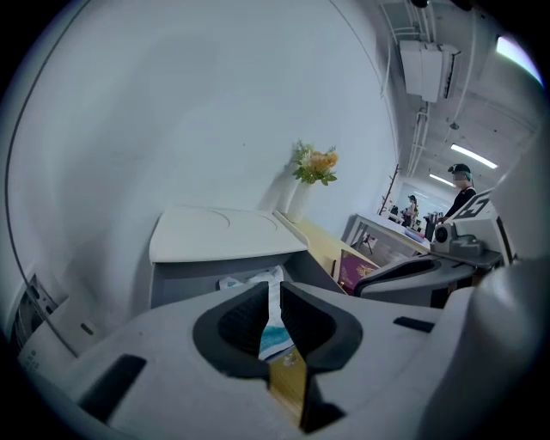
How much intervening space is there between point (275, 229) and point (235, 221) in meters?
0.081

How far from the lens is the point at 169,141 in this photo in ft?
0.789

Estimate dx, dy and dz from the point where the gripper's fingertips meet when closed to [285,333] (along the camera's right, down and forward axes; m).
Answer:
(0.005, 0.087, 0.020)

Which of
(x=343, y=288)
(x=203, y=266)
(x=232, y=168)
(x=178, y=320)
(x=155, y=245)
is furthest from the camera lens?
(x=232, y=168)

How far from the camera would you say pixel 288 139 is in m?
0.448

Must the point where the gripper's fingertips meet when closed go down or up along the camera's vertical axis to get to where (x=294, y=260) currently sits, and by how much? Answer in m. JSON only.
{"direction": "down", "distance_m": 0.028}

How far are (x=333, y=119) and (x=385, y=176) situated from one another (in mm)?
2069

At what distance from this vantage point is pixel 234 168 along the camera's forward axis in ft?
1.246

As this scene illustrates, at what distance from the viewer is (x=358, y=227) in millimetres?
1300

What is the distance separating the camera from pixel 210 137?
297 millimetres

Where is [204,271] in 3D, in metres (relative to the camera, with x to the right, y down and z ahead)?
(-0.100, 0.072, 0.163)

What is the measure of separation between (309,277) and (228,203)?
33.8 centimetres

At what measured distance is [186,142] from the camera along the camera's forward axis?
26.8 centimetres

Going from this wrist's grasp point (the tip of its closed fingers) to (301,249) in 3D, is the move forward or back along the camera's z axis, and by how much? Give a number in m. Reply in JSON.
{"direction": "forward", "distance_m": 0.116}

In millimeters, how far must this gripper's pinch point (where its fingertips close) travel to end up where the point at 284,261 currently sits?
146

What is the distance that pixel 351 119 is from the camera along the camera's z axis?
2.062 feet

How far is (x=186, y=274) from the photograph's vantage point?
15.2cm

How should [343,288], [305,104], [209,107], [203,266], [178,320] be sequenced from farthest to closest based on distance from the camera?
1. [305,104]
2. [209,107]
3. [343,288]
4. [203,266]
5. [178,320]

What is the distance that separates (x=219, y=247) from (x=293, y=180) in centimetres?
47.3

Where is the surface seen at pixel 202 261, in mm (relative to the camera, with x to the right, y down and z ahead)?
(-93, 53, 150)

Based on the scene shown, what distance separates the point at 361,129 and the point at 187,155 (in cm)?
110.4

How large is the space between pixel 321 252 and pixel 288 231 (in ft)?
0.601

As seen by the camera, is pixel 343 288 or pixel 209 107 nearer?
pixel 343 288

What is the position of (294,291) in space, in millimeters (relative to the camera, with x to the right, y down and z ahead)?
(14, 52, 86)

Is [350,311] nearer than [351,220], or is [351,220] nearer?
[350,311]

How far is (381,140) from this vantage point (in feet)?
3.703

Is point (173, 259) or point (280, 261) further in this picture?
point (280, 261)
